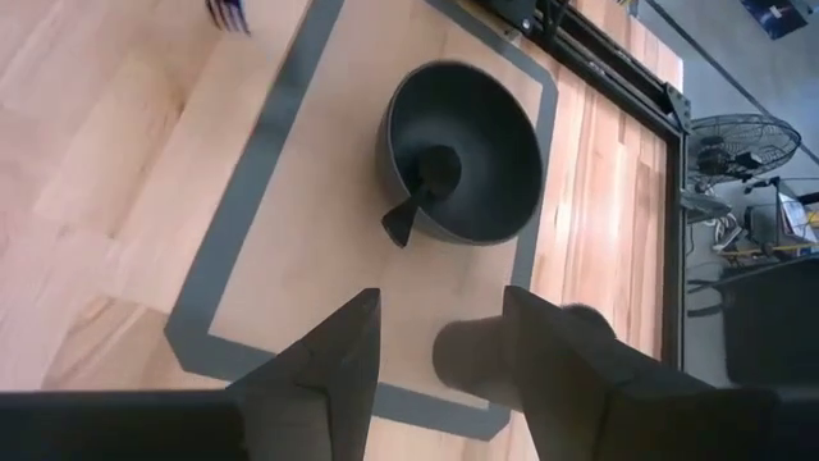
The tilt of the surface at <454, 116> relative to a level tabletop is 57 degrees.
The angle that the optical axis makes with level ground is 58 degrees.
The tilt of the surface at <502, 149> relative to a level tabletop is 66 degrees.
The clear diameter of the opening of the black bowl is 6 in.
